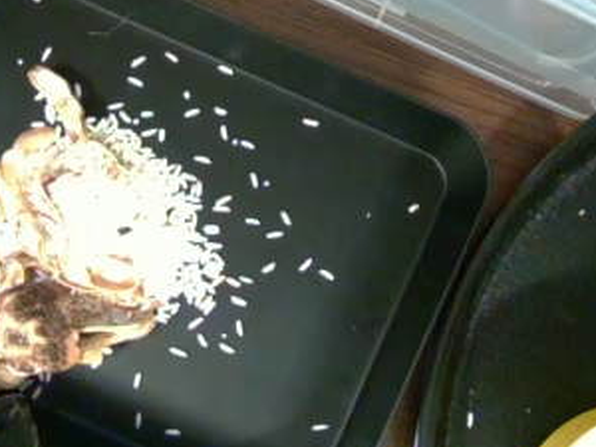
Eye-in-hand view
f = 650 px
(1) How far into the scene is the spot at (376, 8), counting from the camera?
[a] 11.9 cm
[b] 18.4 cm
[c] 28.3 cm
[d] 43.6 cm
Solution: c
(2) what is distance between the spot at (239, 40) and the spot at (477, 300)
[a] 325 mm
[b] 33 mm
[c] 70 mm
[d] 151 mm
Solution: d
